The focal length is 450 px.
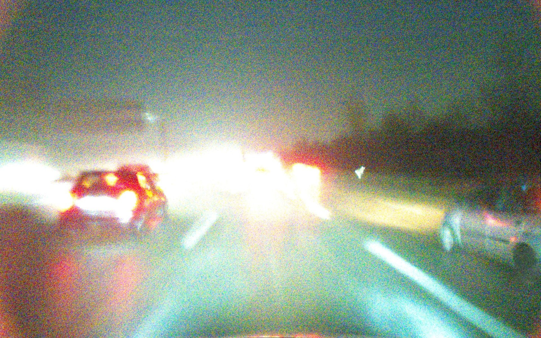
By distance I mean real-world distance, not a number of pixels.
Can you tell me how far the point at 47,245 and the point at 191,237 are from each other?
298cm

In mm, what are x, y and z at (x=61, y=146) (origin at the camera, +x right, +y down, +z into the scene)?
(-3626, -325, 7706)

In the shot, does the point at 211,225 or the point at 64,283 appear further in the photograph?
the point at 211,225

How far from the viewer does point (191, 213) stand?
15483 mm

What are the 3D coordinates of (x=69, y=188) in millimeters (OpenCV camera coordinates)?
(-3600, 374, 7964)

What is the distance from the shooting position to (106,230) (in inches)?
313

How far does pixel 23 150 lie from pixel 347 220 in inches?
1569

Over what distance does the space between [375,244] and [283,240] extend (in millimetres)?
1909

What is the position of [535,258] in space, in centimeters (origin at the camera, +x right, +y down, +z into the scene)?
(339, 115, 591)

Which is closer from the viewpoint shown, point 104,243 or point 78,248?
point 78,248

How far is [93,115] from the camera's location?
5575cm

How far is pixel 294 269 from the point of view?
7.04m

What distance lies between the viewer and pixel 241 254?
8217 mm

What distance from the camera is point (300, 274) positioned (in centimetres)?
667

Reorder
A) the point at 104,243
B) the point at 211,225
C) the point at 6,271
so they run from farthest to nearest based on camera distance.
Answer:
the point at 211,225 > the point at 104,243 > the point at 6,271

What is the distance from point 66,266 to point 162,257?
150 centimetres

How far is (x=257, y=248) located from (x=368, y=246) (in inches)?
91.4

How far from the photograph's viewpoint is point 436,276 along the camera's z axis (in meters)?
6.56

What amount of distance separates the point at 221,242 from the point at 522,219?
562 centimetres

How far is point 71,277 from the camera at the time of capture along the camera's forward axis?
249 inches

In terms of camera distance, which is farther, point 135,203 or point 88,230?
point 135,203

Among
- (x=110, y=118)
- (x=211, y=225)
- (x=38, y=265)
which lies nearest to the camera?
(x=38, y=265)

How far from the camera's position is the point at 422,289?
6017 millimetres
